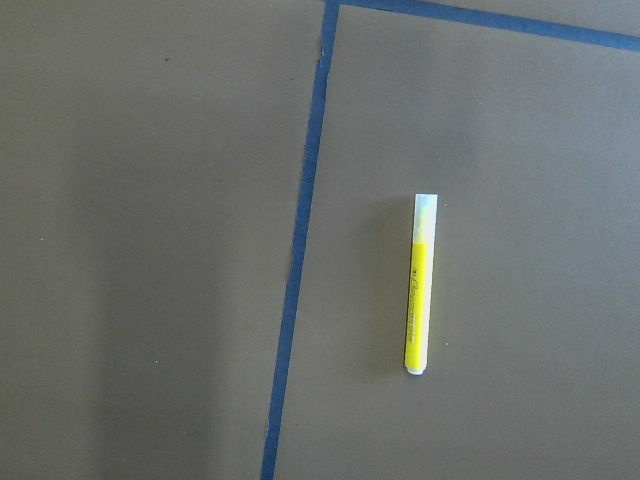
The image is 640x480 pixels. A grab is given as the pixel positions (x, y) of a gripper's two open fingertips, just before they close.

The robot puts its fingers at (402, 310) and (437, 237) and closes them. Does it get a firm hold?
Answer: No

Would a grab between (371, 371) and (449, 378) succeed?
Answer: No

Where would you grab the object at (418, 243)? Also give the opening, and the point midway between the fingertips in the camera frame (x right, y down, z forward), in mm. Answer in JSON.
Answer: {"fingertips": [[394, 284], [444, 285]], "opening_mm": 37, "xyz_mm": [73, 34, 341]}

